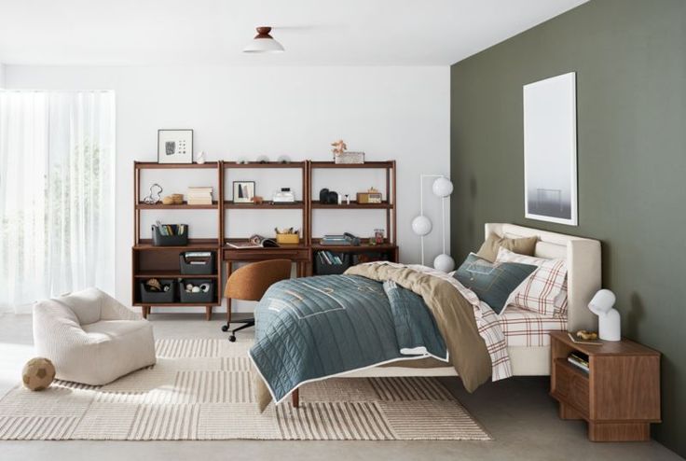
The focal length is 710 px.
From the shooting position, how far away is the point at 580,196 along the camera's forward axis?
485 cm

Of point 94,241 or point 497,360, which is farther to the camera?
point 94,241

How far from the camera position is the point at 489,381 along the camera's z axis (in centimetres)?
505

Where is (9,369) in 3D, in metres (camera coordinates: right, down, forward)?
(-2.48, 1.03, 5.30)

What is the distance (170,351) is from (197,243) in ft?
6.02

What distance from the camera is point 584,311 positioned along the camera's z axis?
4.45m

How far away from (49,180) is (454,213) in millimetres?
4319

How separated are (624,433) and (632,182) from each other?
1.43m

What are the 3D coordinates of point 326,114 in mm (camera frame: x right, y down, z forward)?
(-175, -1247, 7645)

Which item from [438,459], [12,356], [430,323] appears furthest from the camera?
[12,356]

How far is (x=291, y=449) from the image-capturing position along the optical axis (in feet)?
12.3

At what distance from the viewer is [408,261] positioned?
25.6 feet

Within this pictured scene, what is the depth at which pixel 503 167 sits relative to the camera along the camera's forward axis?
20.5ft

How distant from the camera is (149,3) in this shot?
15.8ft

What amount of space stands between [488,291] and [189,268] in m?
3.61

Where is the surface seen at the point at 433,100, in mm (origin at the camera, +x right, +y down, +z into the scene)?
(985, -1409, 7711)

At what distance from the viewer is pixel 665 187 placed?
12.6ft

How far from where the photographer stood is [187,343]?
6.16 m

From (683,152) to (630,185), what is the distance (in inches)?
21.0

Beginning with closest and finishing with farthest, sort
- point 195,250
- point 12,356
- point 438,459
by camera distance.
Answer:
point 438,459, point 12,356, point 195,250

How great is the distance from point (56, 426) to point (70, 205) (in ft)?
13.1

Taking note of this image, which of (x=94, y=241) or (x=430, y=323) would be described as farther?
(x=94, y=241)
